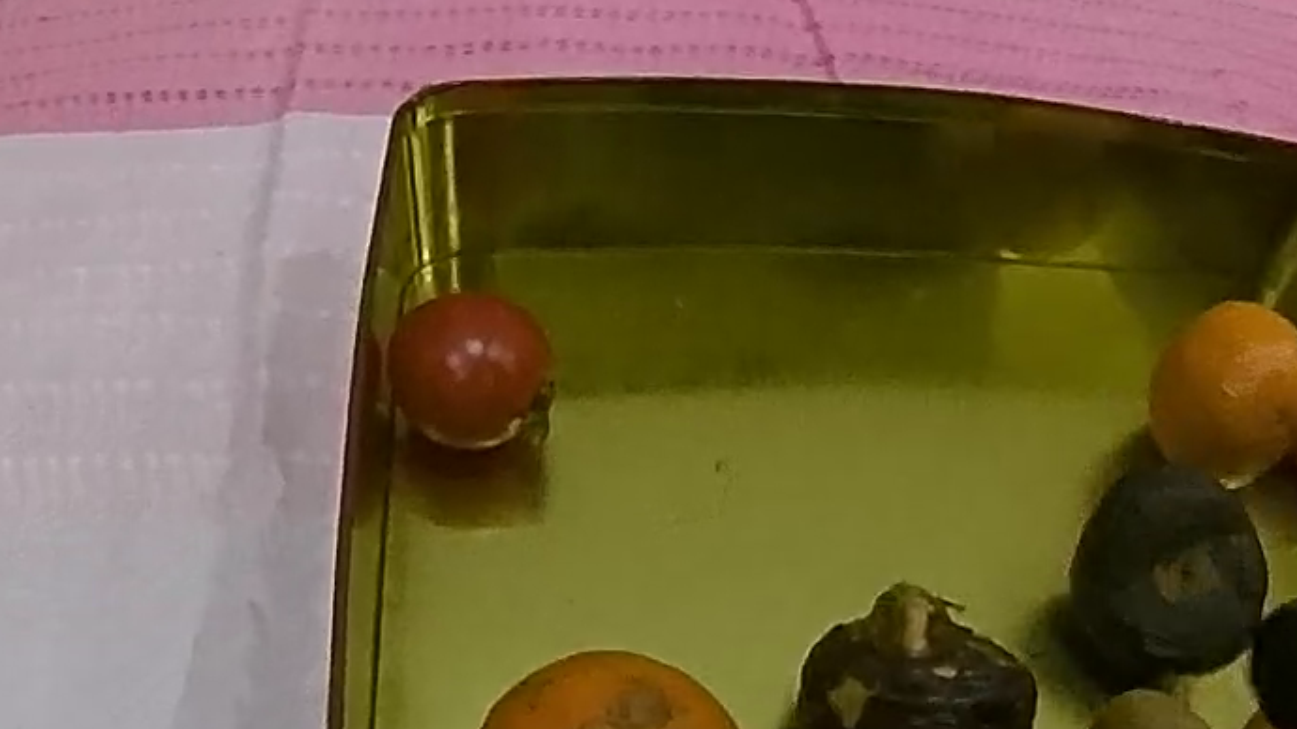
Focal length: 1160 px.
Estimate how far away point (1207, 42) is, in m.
0.33
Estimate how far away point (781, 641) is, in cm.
20.3
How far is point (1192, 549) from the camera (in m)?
0.18
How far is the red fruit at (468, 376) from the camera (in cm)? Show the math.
True span: about 2.9 cm
Edge pixels: (468, 294), (468, 449)
Apparent span = 449 - 294 = 155 px
Depth = focal length * true span / apparent span = 1160 * 2.9 / 155 = 21.7 cm
